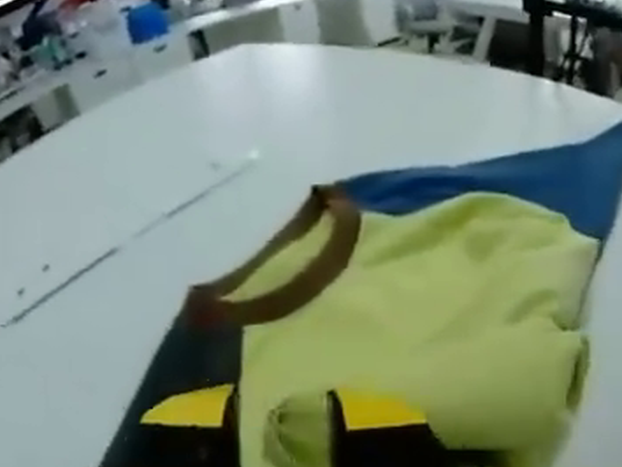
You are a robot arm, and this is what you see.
The depth of pixel (x=434, y=134) is 36.9 centimetres.
Seen from the camera, of pixel (x=94, y=23) and pixel (x=405, y=99) the further one is pixel (x=94, y=23).
The depth of pixel (x=79, y=253) is 29.2 centimetres.
